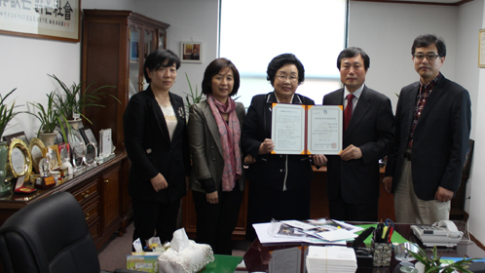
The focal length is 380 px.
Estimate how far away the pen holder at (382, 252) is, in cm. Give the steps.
Edge pixels: (381, 242), (381, 266)
True size parallel to the image plane: about 11.0 cm
Size in pixels = 266 - 242 = 24 px
Depth = focal length * true size / size in pixels = 380 * 11.0 / 24 = 174.2 cm
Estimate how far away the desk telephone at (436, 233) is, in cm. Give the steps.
Edge pixels: (415, 235), (463, 232)
True size parallel to the image plane: about 24.4 cm
Size in pixels = sqrt((463 - 415)^2 + (235 - 232)^2) = 48 px
Depth = focal length * true size / size in pixels = 380 * 24.4 / 48 = 193.2 cm
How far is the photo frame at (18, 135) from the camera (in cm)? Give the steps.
Edge pixels: (2, 140), (26, 135)
True size parallel to the image plane: about 19.1 cm
Size in pixels = sqrt((26 - 2)^2 + (140 - 135)^2) = 25 px
Depth = focal length * true size / size in pixels = 380 * 19.1 / 25 = 290.3 cm
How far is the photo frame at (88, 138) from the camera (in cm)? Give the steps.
Edge pixels: (87, 127), (96, 147)
True size parallel to the image plane: about 22.4 cm
Size in pixels = sqrt((96 - 87)^2 + (147 - 127)^2) = 22 px
Depth = focal length * true size / size in pixels = 380 * 22.4 / 22 = 386.9 cm
